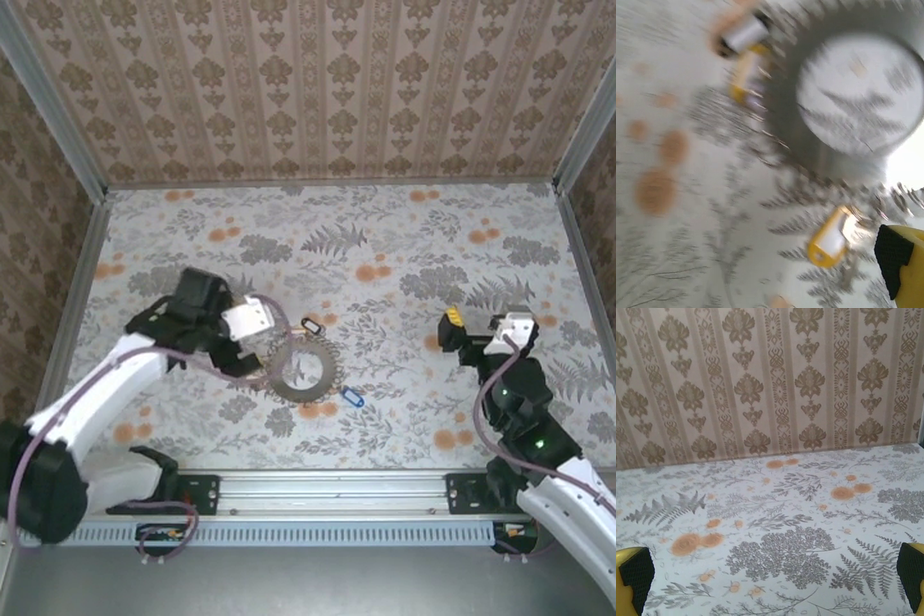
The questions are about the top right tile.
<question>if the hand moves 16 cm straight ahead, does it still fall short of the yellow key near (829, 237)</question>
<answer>No</answer>
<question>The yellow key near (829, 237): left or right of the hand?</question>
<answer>Right</answer>
